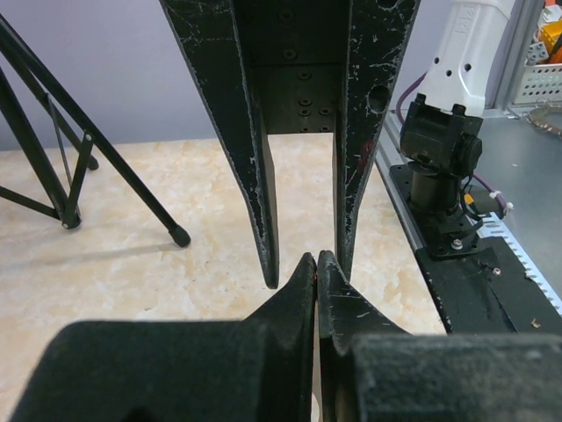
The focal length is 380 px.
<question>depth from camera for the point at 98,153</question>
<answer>Roughly 69.1 centimetres.</answer>
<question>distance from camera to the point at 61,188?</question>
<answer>That's 49.0 centimetres.</answer>
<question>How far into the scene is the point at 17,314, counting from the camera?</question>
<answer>It's roughly 42.5 centimetres from the lens.</answer>
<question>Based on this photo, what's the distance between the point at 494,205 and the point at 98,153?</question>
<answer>My estimate is 64.7 centimetres.</answer>
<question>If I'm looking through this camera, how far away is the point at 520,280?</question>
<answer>Approximately 39.3 centimetres.</answer>
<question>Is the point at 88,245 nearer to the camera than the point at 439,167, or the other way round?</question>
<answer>It's the point at 439,167.</answer>
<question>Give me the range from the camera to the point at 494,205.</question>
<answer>Estimated at 49.7 centimetres.</answer>
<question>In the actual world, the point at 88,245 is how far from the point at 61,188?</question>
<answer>It's about 7.7 centimetres.</answer>
